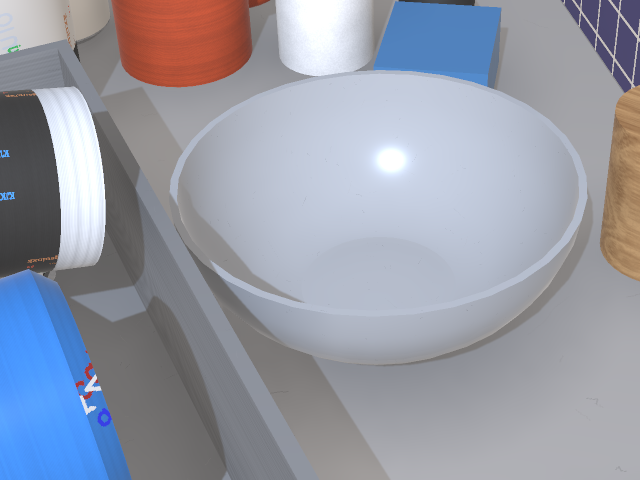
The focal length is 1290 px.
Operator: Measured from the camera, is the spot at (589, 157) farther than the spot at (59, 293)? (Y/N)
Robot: Y.
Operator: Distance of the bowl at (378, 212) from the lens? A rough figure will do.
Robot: Around 55 centimeters.
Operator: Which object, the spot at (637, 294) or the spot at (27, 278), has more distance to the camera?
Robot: The spot at (637, 294).
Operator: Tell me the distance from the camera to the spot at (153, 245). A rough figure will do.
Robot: Around 46 centimeters.
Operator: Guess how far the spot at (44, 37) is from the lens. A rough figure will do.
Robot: Around 58 centimeters.
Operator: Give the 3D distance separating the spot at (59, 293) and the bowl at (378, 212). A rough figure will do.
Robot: Around 22 centimeters.
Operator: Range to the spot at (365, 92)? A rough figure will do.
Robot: Around 55 centimeters.
